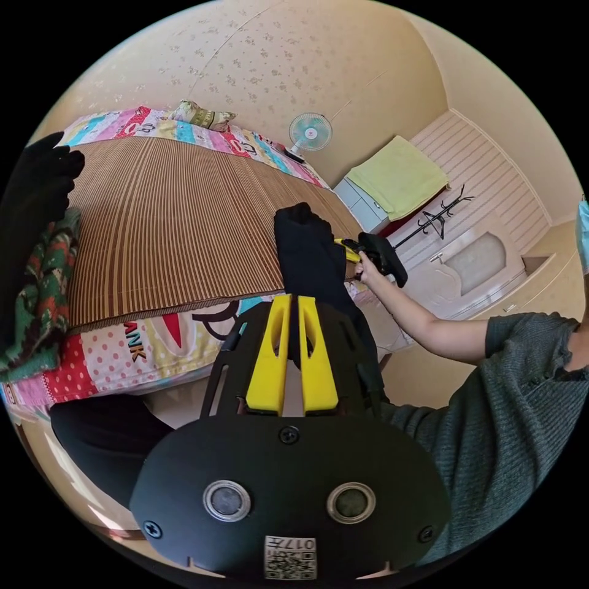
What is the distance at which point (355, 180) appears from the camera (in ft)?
5.008

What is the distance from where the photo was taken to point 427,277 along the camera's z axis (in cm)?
162.9

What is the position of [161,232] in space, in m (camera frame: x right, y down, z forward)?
(-0.247, -0.124, 0.241)

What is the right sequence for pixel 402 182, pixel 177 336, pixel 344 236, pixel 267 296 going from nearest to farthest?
pixel 177 336 < pixel 267 296 < pixel 344 236 < pixel 402 182

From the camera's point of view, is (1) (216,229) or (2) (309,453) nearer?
(2) (309,453)

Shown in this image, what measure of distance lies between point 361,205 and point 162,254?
186.3 cm

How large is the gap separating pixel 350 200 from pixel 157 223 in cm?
188.9

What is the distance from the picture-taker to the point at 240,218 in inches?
15.39

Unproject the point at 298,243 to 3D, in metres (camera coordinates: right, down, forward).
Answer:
(0.001, -0.134, 0.386)

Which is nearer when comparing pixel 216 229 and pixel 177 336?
pixel 177 336

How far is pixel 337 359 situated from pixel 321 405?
0.079 feet

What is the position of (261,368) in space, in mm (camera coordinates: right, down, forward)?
(-17, 30, 74)

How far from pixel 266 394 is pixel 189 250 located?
11.83 inches

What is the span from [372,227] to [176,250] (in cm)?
178.0

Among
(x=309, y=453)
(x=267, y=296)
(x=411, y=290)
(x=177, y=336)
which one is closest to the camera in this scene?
(x=309, y=453)

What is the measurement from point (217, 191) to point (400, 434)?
55.9 cm

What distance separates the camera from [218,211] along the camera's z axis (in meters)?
0.357

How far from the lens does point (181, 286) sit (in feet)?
0.760

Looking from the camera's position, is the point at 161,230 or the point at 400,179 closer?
the point at 161,230

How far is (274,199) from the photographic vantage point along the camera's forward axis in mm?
541

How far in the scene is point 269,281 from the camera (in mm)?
349

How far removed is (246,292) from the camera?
0.303 m

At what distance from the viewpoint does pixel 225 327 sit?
0.251m
